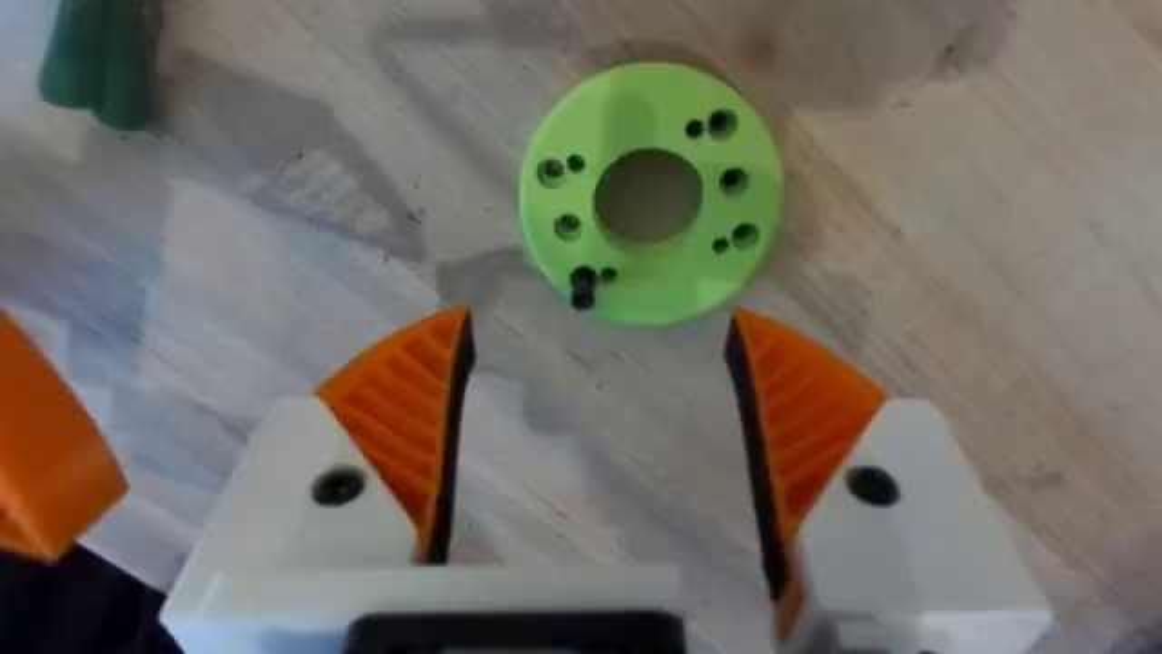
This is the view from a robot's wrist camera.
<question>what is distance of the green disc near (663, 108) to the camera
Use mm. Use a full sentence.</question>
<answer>The camera is separated from the green disc near (663, 108) by 211 millimetres.</answer>
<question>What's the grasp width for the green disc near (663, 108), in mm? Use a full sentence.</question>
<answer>Edge to edge, the green disc near (663, 108) spans 88 millimetres.</answer>
